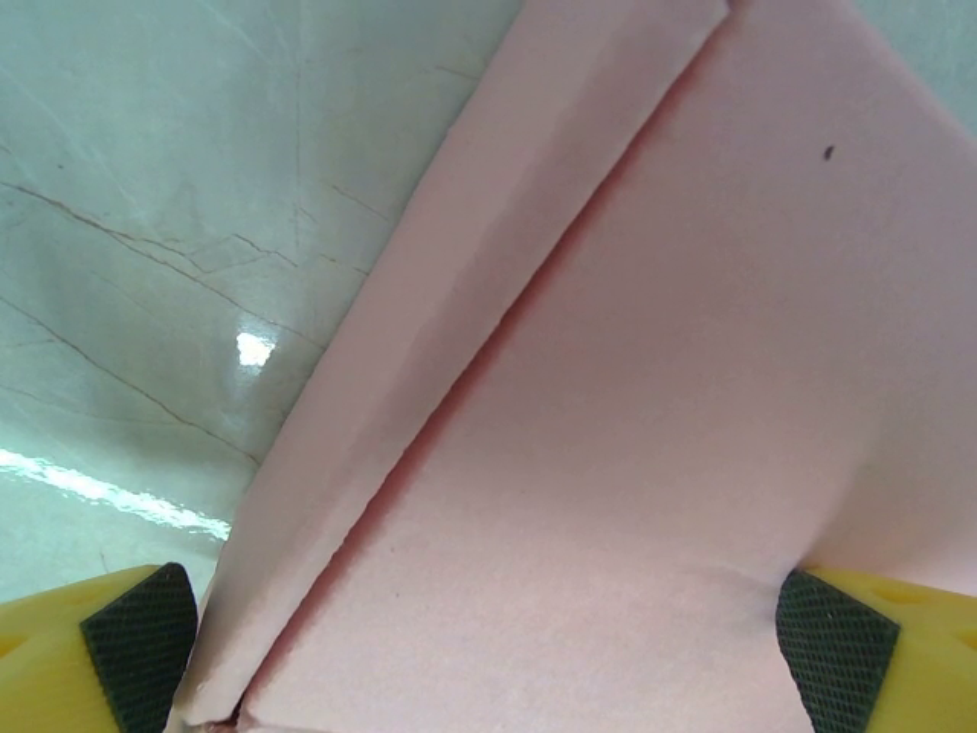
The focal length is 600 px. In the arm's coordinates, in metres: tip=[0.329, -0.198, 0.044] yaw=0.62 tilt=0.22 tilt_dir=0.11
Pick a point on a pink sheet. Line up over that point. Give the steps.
Pink sheet: pixel (724, 393)
Where the gripper would land: (485, 595)
Error right in the picture ≈ 0.027 m
Error up in the picture ≈ 0.038 m
Picture right, in the arm's axes = (cos(yaw), sin(yaw)) = (cos(0.62), sin(0.62)) = (0.814, 0.581)
Picture up, in the arm's axes = (-sin(yaw), cos(yaw)) = (-0.581, 0.814)
Move = error right × picture right + error up × picture up = 0.027 × (0.814, 0.581) + 0.038 × (-0.581, 0.814) = (0.000, 0.047) m
Target = tip + move = (0.329, -0.198) + (0.000, 0.047) = (0.329, -0.151) m
Distance to move = √(0.000² + 0.047²) = 0.047 m
Lined up already (within 0.02 m)? 0.047 ≥ 0.02, so no
